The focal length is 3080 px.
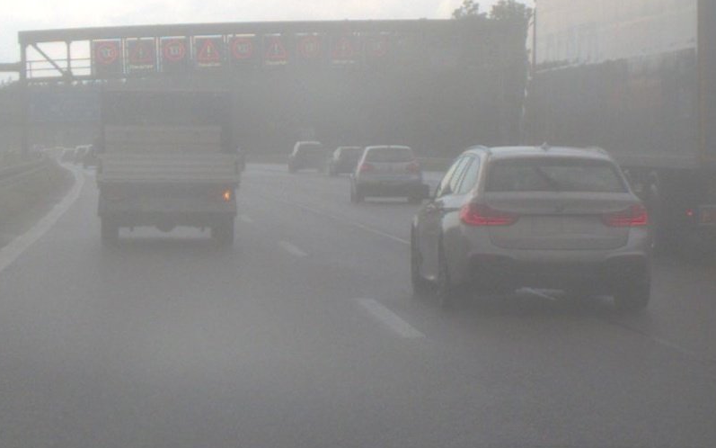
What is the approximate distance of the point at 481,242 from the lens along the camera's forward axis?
25597 mm

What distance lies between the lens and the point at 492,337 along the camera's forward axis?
2537 cm

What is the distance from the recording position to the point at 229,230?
43.4 meters

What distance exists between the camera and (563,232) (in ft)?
83.5

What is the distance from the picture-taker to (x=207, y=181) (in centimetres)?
4577

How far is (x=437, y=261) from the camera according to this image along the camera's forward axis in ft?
83.5

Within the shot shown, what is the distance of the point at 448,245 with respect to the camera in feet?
83.9
